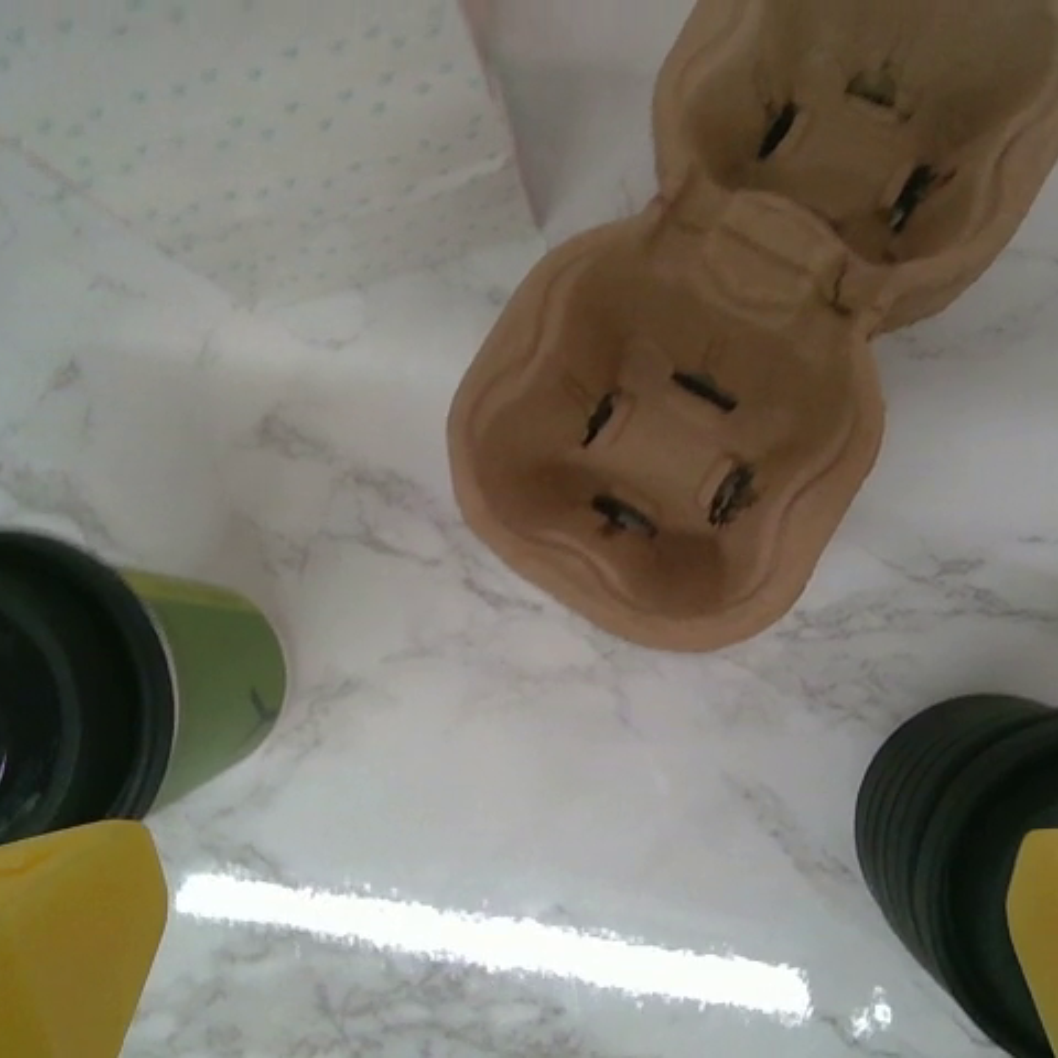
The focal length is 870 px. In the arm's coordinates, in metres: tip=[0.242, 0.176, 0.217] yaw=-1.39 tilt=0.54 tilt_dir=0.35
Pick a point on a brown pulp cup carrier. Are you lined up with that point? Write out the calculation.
Brown pulp cup carrier: pixel (666, 417)
Where the gripper would land: (650, 705)
Error right in the picture: about 0.008 m
Error up in the picture: about 0.092 m
Picture right, in the arm's axes = (cos(yaw), sin(yaw)) = (cos(-1.39), sin(-1.39)) = (0.180, -0.984)
Picture up, in the arm's axes = (-sin(yaw), cos(yaw)) = (0.984, 0.180)
Move = error right * picture right + error up * picture up = 0.008 * (0.180, -0.984) + 0.092 * (0.984, 0.180) = (0.092, 0.009) m
New position = tip + move = (0.242, 0.176) + (0.092, 0.009) = (0.334, 0.185) m
Distance to move = sqrt(0.092^2 + 0.009^2) = 0.092 m
Lined up (within 0.02 m)? 0.092 >= 0.02, so no
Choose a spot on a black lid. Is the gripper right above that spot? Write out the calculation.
Black lid: pixel (25, 710)
Where the gripper would land: (650, 705)
Error right in the picture: about -0.134 m
Error up in the picture: about 0.008 m
Picture right, in the arm's axes = (cos(yaw), sin(yaw)) = (cos(-1.39), sin(-1.39)) = (0.180, -0.984)
Picture up, in the arm's axes = (-sin(yaw), cos(yaw)) = (0.984, 0.180)
Move = error right * picture right + error up * picture up = -0.134 * (0.180, -0.984) + 0.008 * (0.984, 0.180) = (-0.016, 0.133) m
New position = tip + move = (0.242, 0.176) + (-0.016, 0.133) = (0.226, 0.309) m
Distance to move = sqrt((-0.016)^2 + 0.133^2) = 0.134 m
Lined up (within 0.02 m)? 0.134 >= 0.02, so no
